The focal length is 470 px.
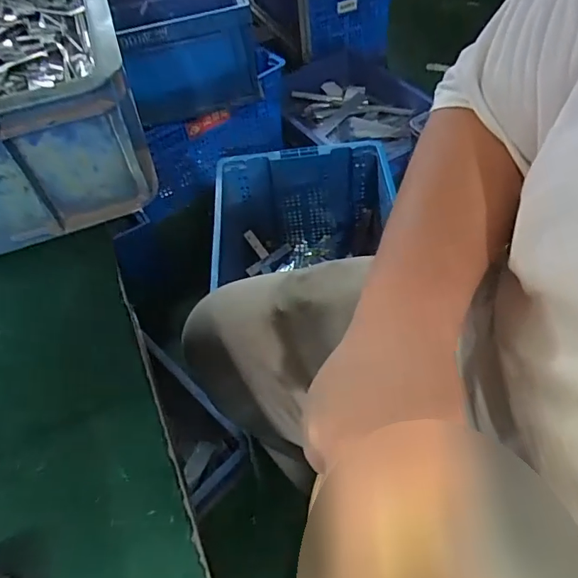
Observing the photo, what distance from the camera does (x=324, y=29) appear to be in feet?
5.764

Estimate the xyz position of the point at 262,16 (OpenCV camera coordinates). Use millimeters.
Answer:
(-114, -1162, 1952)

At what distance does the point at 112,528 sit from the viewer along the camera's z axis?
0.266m

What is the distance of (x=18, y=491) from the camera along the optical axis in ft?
0.913

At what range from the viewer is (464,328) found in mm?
282

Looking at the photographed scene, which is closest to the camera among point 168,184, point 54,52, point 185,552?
point 185,552

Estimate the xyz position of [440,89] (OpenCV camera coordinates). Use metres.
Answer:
(0.118, -0.156, 0.355)

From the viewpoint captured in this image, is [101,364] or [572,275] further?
[101,364]

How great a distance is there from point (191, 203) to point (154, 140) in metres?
0.293

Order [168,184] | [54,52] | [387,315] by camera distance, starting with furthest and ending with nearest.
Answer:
[168,184] → [54,52] → [387,315]

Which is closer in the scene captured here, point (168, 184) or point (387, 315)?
point (387, 315)

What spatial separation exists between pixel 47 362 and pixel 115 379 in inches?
2.05

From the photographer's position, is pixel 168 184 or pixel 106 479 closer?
pixel 106 479

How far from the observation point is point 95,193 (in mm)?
382

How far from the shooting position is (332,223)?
1.297 metres

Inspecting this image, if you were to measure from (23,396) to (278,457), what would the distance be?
481 mm

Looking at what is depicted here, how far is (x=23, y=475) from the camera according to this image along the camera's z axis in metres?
0.282

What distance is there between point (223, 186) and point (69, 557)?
1.007m

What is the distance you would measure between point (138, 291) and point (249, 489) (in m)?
0.842

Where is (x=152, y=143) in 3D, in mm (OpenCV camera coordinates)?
(-398, -426, 1357)

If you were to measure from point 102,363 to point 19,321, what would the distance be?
0.083 meters

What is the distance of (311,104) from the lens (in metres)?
1.820

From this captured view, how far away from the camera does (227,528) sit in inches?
36.25
